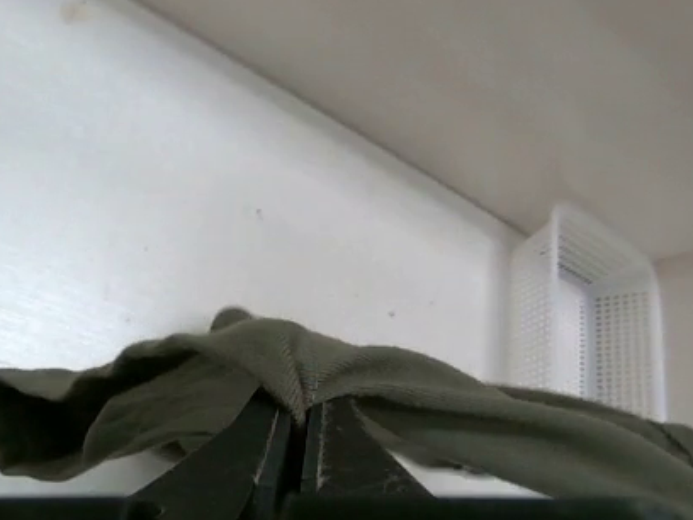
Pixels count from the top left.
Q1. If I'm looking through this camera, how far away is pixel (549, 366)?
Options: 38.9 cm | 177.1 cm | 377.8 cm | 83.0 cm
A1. 83.0 cm

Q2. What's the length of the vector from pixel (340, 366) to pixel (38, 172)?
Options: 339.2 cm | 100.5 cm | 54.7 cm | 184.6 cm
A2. 54.7 cm

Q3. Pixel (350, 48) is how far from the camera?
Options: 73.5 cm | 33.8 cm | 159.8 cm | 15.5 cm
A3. 73.5 cm

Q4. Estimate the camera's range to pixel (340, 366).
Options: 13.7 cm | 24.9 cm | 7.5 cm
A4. 13.7 cm

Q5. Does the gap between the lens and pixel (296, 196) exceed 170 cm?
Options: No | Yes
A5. No

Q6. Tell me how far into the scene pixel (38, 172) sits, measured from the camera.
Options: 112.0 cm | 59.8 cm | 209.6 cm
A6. 59.8 cm

